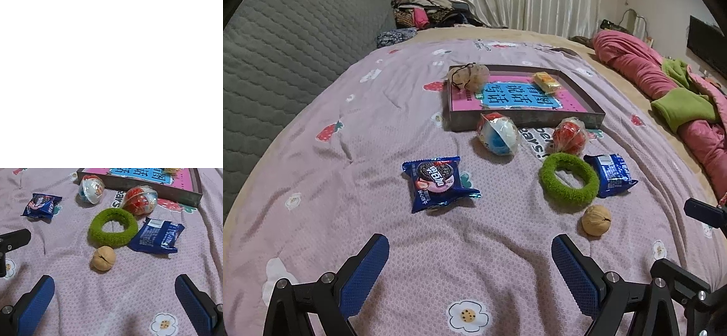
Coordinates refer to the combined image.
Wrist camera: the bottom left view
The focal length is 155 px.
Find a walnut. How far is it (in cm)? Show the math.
Pixel: (103, 258)
Endpoints: (99, 270), (109, 246)
Apparent span = √((109 - 99)² + (270 - 246)²) = 26 px
Real span ≈ 3.3 cm
Depth = focal length · real span / apparent span = 155 · 3.3 / 26 = 19.7 cm
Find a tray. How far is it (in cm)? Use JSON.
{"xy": [195, 197], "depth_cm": 30.5}
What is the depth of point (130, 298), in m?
0.174
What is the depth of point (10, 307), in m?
0.066
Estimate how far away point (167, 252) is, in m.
0.206
